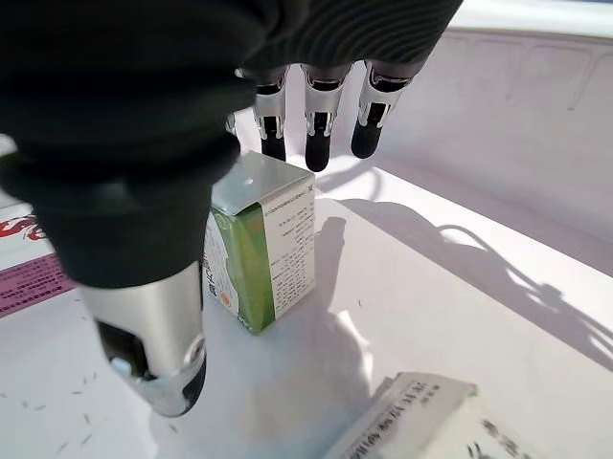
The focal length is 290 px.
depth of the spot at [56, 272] The spot at [56, 272] lies at roughly 0.142m from the camera.
